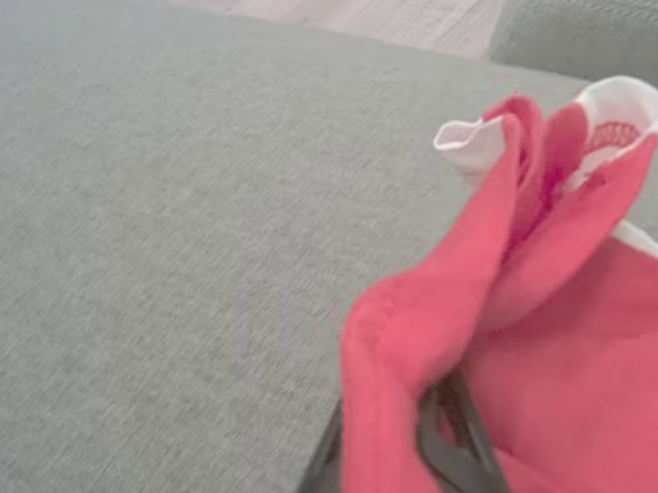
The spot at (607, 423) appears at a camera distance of 14 cm.
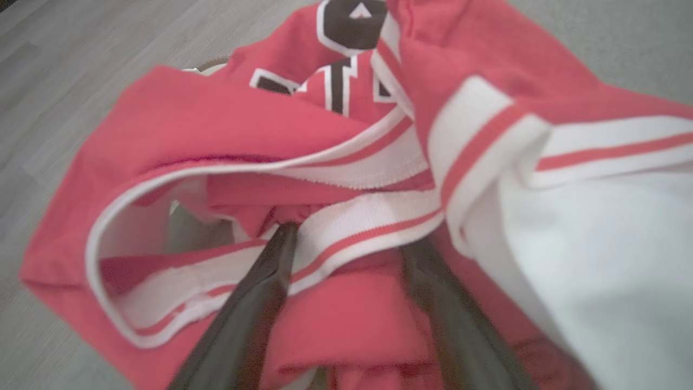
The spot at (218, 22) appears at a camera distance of 77 cm.
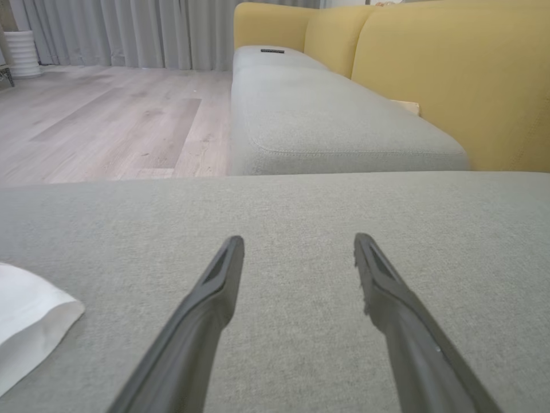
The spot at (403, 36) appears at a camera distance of 103 cm.
